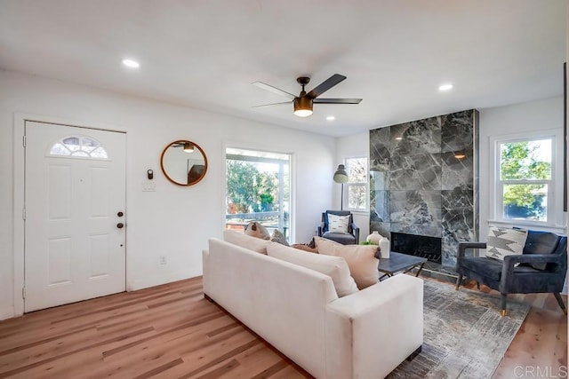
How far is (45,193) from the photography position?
2855mm

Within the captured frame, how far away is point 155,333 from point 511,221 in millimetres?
4797

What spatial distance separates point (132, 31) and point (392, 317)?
2855 mm

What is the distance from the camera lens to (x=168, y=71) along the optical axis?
269 centimetres

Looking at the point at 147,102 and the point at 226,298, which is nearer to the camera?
the point at 226,298

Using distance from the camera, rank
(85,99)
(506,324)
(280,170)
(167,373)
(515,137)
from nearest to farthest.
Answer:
(167,373), (506,324), (85,99), (515,137), (280,170)

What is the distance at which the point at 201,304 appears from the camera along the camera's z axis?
9.76ft

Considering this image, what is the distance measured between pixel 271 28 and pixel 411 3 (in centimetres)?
97

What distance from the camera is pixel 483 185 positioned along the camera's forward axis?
400cm

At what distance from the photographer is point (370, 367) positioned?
5.24 feet

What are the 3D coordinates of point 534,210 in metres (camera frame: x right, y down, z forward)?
(3.49, 0.30, 3.61)

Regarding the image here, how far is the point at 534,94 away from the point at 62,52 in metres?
5.33

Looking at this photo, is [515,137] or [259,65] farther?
[515,137]

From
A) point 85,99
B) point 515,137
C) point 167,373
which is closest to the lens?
point 167,373

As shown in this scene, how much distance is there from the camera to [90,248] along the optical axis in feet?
10.2

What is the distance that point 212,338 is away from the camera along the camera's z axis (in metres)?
2.30

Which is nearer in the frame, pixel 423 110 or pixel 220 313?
pixel 220 313

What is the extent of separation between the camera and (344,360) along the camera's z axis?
1529 mm

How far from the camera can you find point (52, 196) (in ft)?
9.50

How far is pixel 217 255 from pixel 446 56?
300 cm

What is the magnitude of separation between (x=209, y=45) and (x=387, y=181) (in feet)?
13.1

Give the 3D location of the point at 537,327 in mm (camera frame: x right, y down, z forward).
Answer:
(2420, 1327, 2477)

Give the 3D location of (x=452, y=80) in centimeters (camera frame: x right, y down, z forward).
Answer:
(187, -122, 288)
